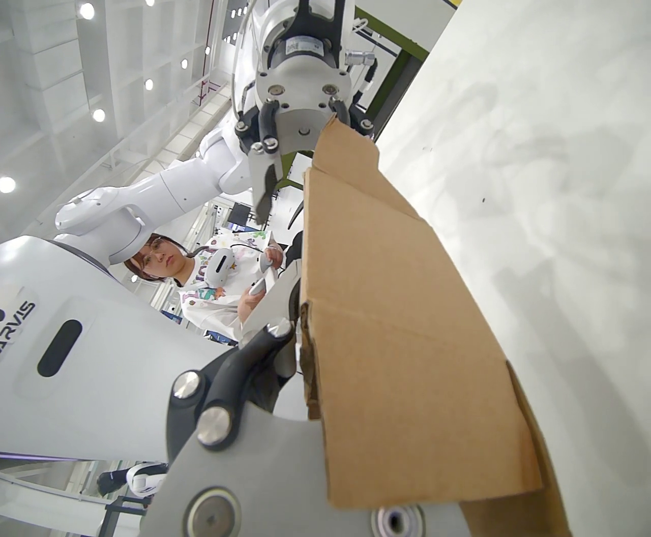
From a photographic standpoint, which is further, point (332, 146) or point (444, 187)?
point (444, 187)

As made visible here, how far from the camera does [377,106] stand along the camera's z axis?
1.03m

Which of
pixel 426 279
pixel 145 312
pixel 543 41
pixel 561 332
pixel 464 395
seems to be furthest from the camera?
pixel 145 312

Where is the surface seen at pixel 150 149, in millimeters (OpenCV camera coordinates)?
(-3784, -2340, 5229)

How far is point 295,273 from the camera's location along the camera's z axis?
0.11m

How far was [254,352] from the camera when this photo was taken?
75 millimetres

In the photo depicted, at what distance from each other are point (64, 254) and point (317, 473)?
46.5 centimetres

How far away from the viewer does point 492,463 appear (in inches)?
2.31

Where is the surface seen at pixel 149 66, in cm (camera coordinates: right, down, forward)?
(-331.5, -364.3, 440.5)

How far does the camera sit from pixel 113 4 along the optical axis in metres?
3.25

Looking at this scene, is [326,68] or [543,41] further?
[543,41]

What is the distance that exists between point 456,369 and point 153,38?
6644 millimetres

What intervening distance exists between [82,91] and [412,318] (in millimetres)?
5975

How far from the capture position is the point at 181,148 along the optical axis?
547.3cm

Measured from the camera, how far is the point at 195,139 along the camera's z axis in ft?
18.35

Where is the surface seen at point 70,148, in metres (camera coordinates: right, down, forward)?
(-4.194, -1.769, 3.750)

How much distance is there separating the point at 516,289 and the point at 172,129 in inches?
282.64

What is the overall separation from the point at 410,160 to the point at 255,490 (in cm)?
44.7

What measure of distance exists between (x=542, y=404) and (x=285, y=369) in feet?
0.65

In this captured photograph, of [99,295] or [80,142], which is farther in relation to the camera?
[80,142]

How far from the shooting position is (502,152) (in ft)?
0.80

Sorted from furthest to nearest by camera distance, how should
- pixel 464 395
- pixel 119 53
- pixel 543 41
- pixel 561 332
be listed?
1. pixel 119 53
2. pixel 543 41
3. pixel 561 332
4. pixel 464 395

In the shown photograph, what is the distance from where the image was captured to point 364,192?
0.12m
